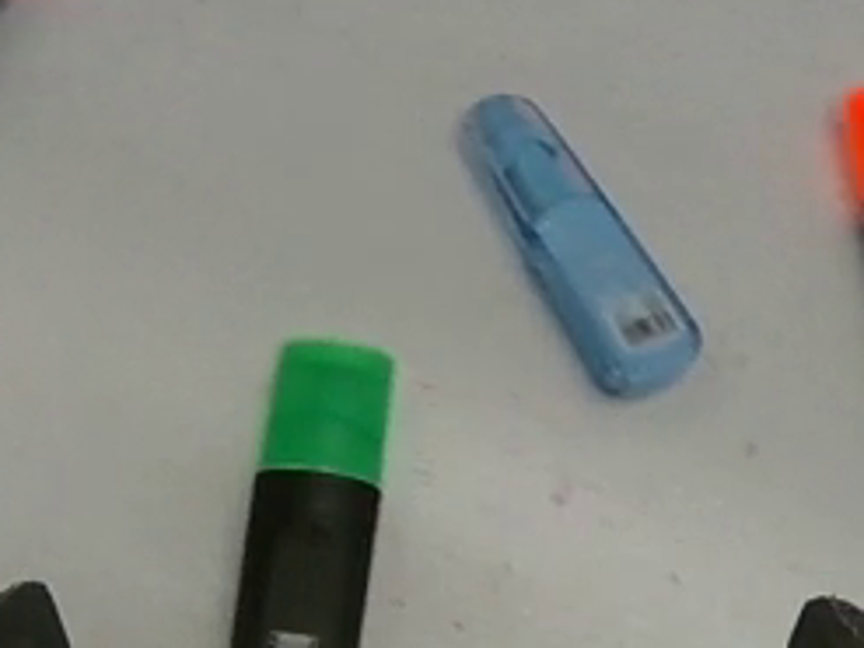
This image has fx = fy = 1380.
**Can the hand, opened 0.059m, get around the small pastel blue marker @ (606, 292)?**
yes

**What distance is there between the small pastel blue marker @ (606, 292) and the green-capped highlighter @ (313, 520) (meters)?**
0.088m

